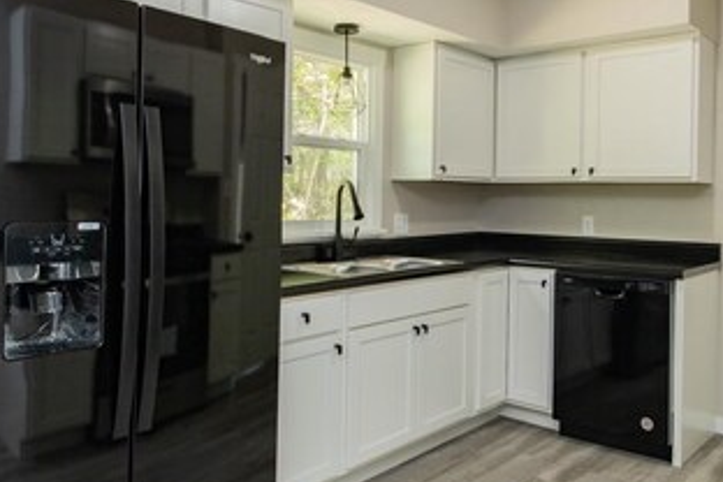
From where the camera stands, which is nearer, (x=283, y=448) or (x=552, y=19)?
(x=283, y=448)

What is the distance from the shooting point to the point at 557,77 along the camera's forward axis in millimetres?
3802

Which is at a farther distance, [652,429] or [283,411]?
[652,429]

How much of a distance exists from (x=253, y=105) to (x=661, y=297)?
2.17m

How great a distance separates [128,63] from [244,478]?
1.33 m

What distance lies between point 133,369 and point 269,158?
2.53ft

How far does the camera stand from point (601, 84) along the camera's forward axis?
142 inches

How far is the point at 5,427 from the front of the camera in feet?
5.85

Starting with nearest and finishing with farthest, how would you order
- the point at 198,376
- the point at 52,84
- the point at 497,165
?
the point at 52,84 < the point at 198,376 < the point at 497,165

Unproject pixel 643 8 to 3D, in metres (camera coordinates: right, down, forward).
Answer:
(1.43, -1.18, 3.20)

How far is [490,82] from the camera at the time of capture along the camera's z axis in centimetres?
406

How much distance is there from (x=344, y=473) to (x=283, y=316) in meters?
0.77

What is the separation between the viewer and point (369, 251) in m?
3.85

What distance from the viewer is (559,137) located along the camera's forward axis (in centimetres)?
380

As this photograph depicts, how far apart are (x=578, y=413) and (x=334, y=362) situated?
1.47 metres

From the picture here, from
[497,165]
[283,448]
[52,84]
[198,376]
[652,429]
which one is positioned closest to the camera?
[52,84]

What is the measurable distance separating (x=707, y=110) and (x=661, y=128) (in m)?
0.28

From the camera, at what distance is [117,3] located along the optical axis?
73.9 inches

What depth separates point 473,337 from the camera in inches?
140

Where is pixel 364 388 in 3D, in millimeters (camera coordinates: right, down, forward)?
(33, 621, 2966)

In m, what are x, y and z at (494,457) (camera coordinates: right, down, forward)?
(0.67, 1.06, 3.36)

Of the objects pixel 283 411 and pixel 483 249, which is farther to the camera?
pixel 483 249

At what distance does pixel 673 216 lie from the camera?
12.1ft
